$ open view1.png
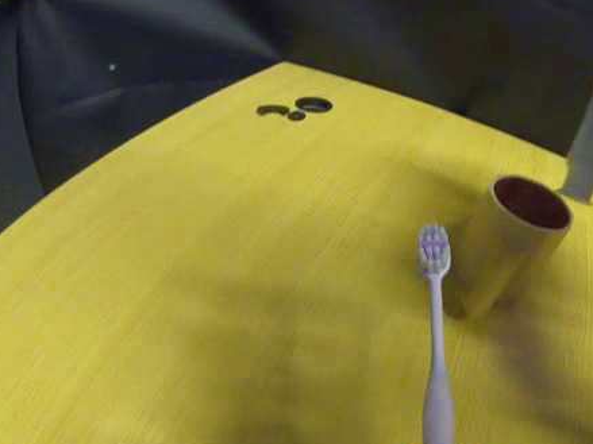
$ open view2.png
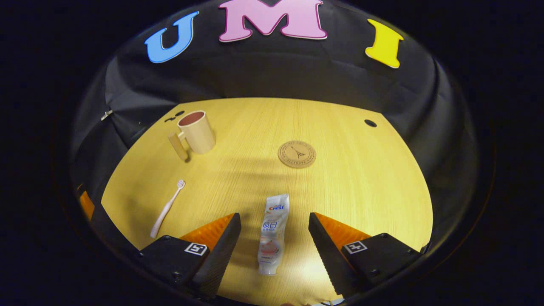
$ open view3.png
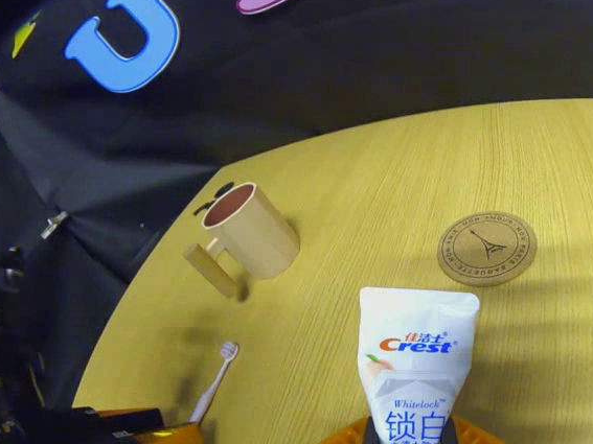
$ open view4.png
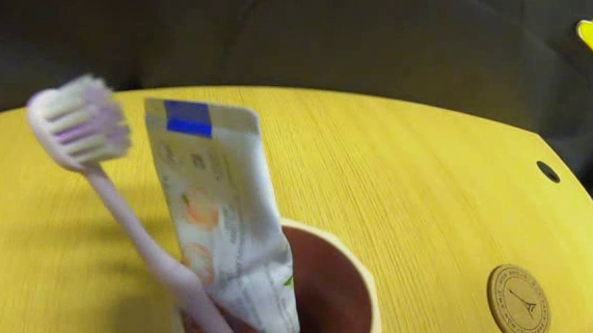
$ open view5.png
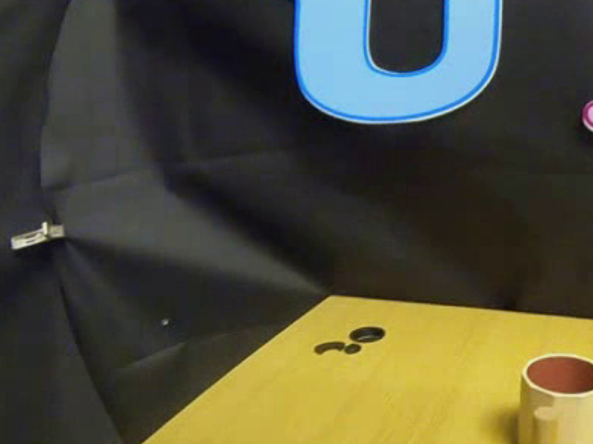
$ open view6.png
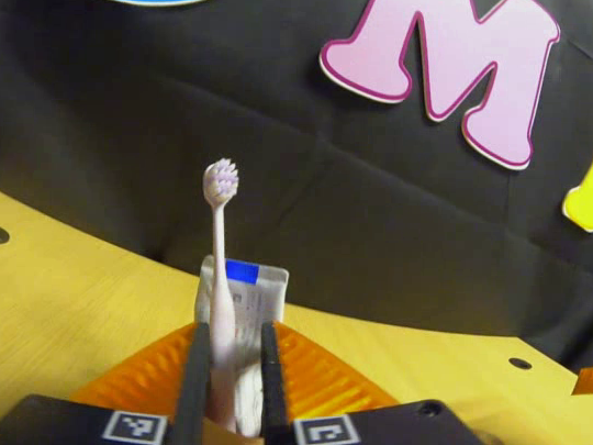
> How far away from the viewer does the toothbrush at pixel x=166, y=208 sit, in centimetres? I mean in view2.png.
21.9
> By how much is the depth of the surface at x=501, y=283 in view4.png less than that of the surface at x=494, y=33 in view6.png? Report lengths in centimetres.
9.5
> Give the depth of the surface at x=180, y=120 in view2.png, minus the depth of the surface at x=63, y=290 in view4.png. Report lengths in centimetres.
12.7
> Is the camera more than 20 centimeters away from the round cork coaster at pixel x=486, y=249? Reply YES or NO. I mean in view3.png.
YES.
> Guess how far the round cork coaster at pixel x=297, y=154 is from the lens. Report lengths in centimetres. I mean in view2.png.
34.0
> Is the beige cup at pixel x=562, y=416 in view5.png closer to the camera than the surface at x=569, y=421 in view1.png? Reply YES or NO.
NO.
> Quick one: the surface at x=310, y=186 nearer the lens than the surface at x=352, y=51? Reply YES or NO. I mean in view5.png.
NO.
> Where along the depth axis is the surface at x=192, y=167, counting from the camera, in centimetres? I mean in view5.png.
81.1
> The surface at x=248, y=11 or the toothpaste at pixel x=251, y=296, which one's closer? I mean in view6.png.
toothpaste at pixel x=251, y=296
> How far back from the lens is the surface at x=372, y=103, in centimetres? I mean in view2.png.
46.3
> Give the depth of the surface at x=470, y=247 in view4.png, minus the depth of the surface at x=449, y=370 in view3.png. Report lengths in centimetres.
17.5
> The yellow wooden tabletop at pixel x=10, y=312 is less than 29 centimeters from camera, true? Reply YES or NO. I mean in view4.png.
YES.
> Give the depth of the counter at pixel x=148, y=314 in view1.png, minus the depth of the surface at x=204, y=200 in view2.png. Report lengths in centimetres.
6.2
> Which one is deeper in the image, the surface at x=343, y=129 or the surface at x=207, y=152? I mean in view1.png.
surface at x=343, y=129
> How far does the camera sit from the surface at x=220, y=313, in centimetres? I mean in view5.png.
83.4
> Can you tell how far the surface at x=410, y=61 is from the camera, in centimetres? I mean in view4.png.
39.8
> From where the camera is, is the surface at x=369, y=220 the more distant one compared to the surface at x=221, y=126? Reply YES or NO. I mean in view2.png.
NO.
